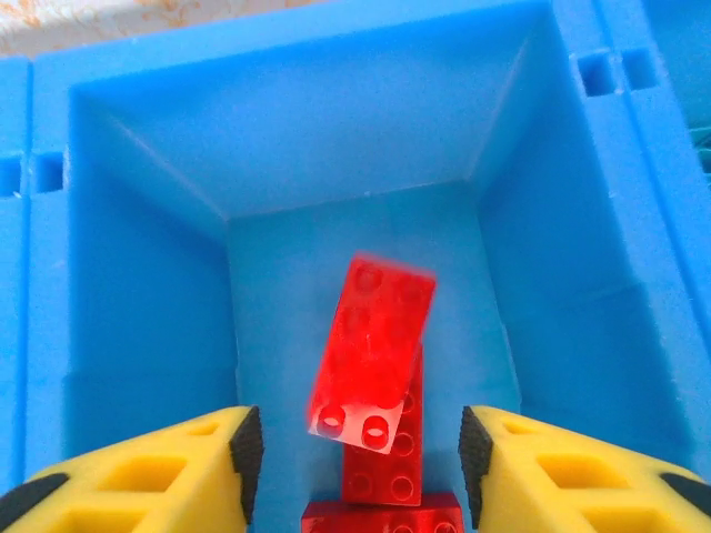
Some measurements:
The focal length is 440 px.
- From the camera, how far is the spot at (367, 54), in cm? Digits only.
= 12.3
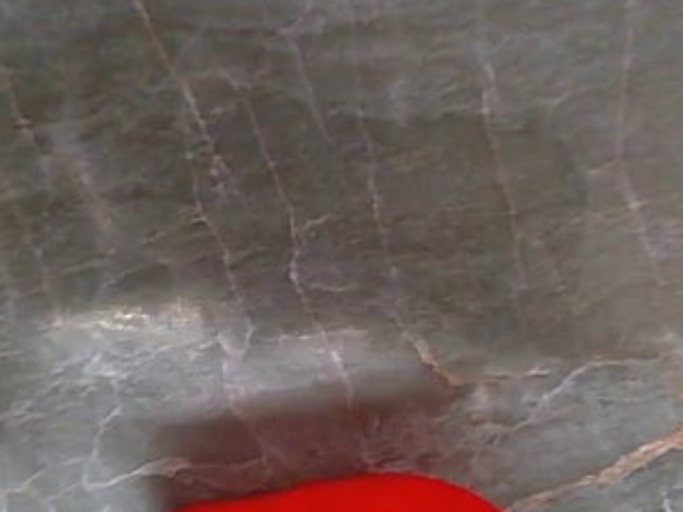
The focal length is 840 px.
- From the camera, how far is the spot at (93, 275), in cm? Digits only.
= 10.2
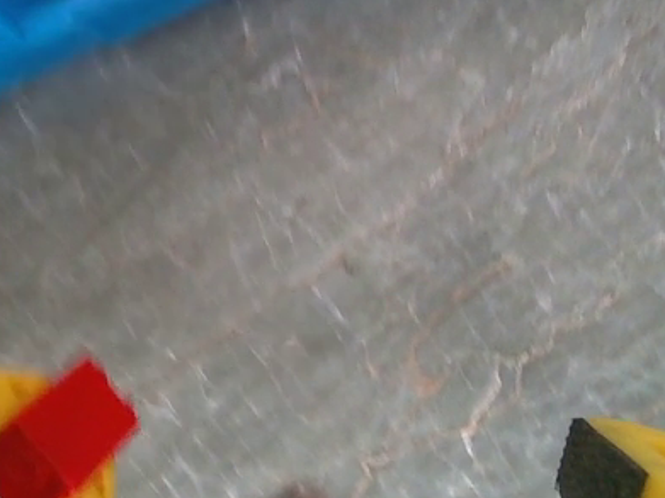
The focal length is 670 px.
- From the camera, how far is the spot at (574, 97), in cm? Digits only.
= 29.9
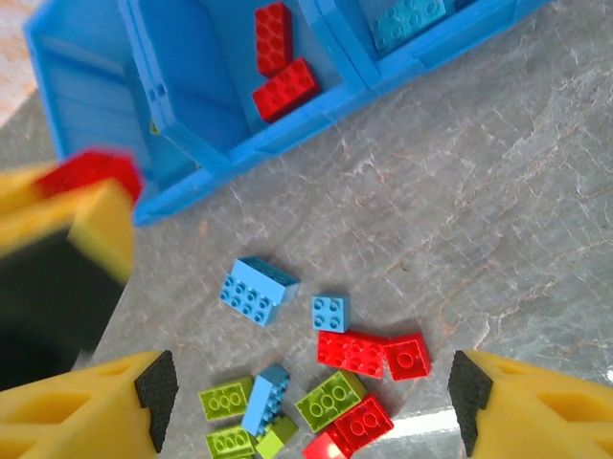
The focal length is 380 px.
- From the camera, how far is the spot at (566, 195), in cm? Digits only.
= 28.1
